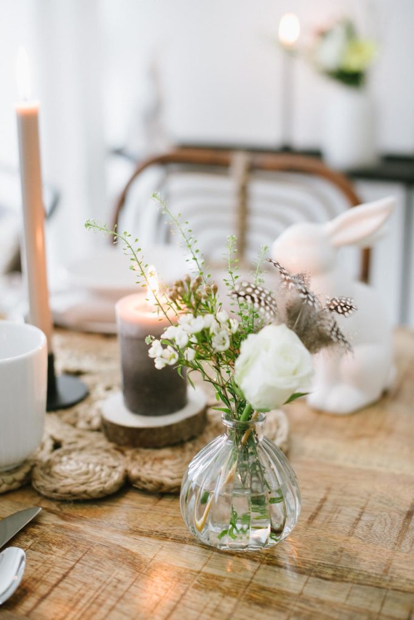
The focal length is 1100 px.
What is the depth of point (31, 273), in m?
1.06
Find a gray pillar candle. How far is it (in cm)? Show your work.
Position in the image: (140, 366)
Edge pixels: (128, 295), (159, 414)
Span in pixels = sqrt((159 - 128)^2 + (414 - 295)^2) = 123 px
Physical span: about 11.3 cm
Distance from the camera = focal length * physical span / span in pixels = 1100 * 11.3 / 123 = 101.1 cm
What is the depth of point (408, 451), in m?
1.03
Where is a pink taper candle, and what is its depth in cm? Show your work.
Position in the image: (33, 202)
Edge pixels: (21, 48), (51, 351)
Span in pixels = sqrt((51 - 21)^2 + (351 - 48)^2) = 304 px
Physical span: about 29.1 cm
Distance from the camera = focal length * physical span / span in pixels = 1100 * 29.1 / 304 = 105.3 cm
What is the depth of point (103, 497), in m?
0.96
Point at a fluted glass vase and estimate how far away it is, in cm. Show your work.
Position in the image: (240, 490)
Edge pixels: (238, 550), (242, 422)
Span in pixels = sqrt((242 - 238)^2 + (550 - 422)^2) = 128 px
Physical span: about 10.1 cm
Distance from the camera = focal length * physical span / span in pixels = 1100 * 10.1 / 128 = 86.8 cm
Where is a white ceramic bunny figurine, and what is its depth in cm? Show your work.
Position in the image: (362, 326)
Edge pixels: (333, 220), (357, 409)
Span in pixels = sqrt((357 - 333)^2 + (409 - 220)^2) = 191 px
Physical span: about 19.0 cm
Distance from the camera = focal length * physical span / span in pixels = 1100 * 19.0 / 191 = 109.4 cm
